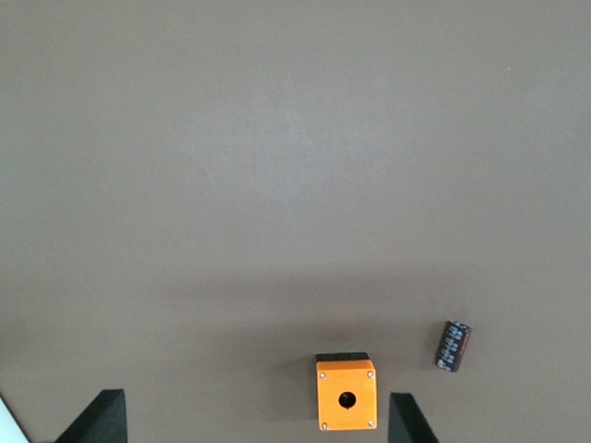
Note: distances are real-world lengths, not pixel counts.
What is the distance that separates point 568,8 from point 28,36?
694 millimetres

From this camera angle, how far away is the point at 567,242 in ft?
1.951

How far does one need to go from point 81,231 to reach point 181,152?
0.172m

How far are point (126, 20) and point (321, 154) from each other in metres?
0.304

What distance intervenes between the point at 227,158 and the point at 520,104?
15.22 inches

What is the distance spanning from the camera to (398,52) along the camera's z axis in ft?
1.914

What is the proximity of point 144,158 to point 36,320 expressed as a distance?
0.883 ft

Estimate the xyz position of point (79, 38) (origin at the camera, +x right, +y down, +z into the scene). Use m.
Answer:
(-0.280, -0.236, 0.584)

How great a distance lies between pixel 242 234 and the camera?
59.5 cm

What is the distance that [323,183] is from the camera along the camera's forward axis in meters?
0.592

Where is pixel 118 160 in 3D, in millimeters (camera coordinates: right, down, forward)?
(-233, -80, 591)

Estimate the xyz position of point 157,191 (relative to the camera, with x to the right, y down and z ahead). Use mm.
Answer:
(-183, -39, 593)

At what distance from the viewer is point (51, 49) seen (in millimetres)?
585

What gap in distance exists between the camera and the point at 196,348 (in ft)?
1.980

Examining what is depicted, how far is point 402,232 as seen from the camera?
0.595m

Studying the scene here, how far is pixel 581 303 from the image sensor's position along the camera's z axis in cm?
59.8

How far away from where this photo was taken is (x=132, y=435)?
61.0 centimetres

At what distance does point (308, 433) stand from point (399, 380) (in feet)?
0.475
